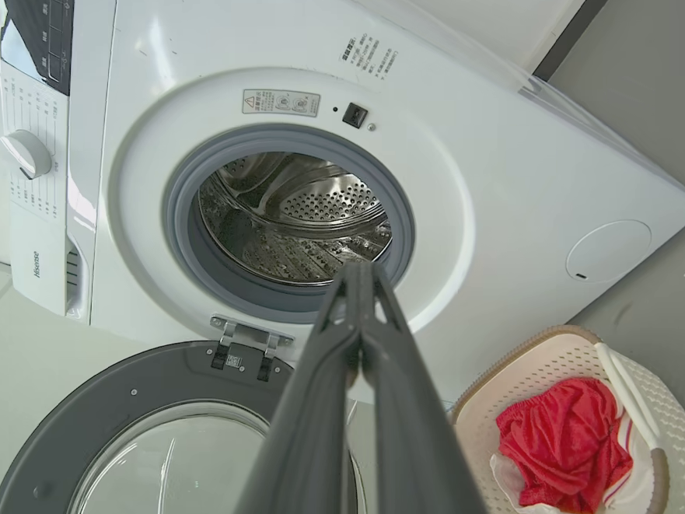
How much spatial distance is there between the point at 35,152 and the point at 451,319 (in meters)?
0.592

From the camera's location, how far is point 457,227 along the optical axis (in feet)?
1.679

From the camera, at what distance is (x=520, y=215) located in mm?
477

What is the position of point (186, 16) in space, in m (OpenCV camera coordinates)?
(-0.142, -0.219, 0.348)

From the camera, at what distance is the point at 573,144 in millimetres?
417

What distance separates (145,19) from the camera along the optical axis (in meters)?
0.351

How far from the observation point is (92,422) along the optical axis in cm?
52.2

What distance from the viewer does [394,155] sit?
452 millimetres

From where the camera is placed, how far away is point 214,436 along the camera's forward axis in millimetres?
561

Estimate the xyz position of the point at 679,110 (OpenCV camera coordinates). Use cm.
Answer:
(53.3, -23.3, 57.8)

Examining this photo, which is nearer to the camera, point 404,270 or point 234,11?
point 234,11

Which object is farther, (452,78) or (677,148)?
(677,148)

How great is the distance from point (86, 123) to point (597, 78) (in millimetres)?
908

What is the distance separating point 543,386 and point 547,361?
5.7 cm

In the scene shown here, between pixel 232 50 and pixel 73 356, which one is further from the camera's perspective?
pixel 73 356

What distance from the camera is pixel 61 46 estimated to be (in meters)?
0.372

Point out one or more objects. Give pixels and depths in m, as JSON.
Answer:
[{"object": "washing machine door", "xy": [92, 412], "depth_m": 0.527}, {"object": "cream laundry basket", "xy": [683, 473], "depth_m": 0.338}, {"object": "steel drum", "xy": [295, 218], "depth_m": 0.972}]

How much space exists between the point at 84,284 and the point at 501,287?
24.53 inches
